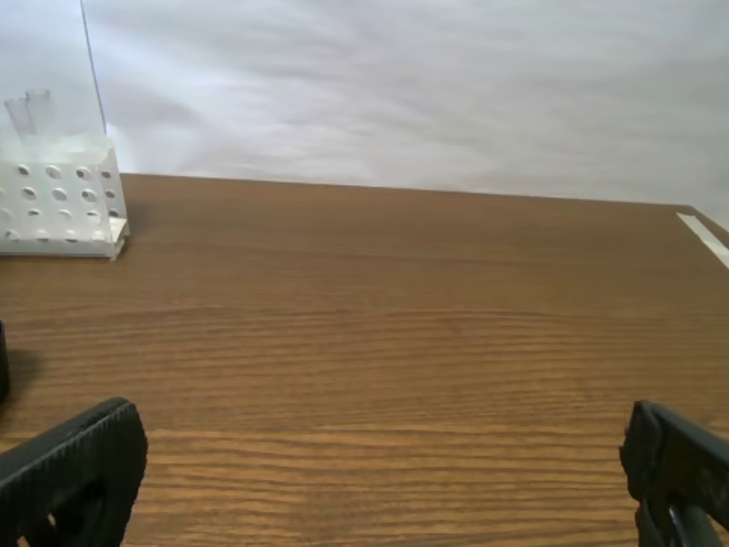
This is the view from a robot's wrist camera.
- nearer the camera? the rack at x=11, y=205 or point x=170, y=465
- point x=170, y=465
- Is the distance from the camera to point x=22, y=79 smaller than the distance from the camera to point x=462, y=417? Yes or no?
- no
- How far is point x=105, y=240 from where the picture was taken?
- 43.7 centimeters
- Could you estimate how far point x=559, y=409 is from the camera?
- 34.0 centimeters
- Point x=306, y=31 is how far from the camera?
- 53.2 centimeters
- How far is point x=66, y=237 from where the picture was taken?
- 43.0 centimeters
